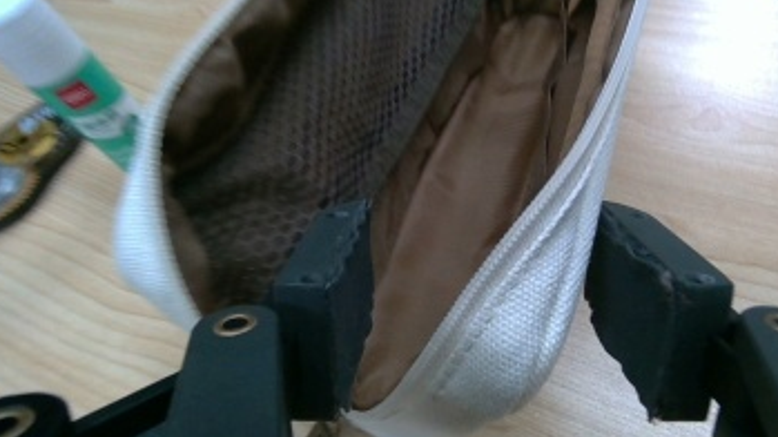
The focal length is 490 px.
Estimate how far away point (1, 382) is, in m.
0.192
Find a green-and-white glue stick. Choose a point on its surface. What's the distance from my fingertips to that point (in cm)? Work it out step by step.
Where the fingertips would meet: pixel (478, 235), depth ≈ 11.2 cm
Green-and-white glue stick: pixel (18, 30), depth ≈ 16.0 cm
Forward = object depth - fingertip depth = 16.0 - 11.2 = 4.8 cm
Right of the fingertips ≈ -14.9 cm
Down from the fingertips ≈ -6.5 cm
Straight-line distance = sqrt(forward^2 + right^2 + down^2) = sqrt(4.8^2 + (-14.9)^2 + (-6.5)^2) = 16.9 cm
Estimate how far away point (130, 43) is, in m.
0.303
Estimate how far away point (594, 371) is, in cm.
16.5
